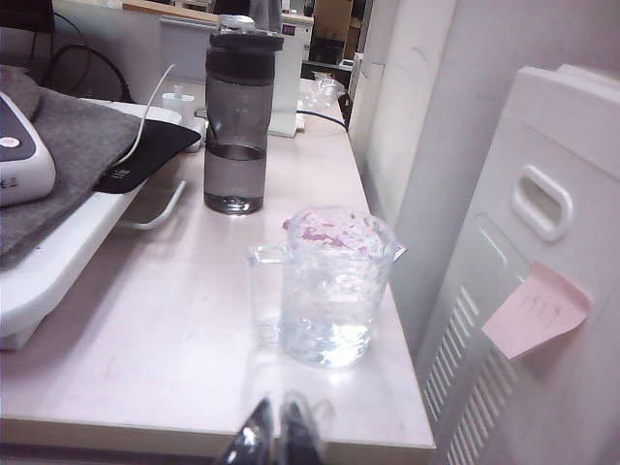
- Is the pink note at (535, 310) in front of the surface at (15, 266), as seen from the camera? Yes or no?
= No
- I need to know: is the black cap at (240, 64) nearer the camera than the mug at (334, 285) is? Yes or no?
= No
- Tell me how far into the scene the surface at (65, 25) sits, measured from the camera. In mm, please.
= 666
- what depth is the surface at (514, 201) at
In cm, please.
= 40.9
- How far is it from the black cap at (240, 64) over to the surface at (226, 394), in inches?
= 12.1
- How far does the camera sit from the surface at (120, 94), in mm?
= 690
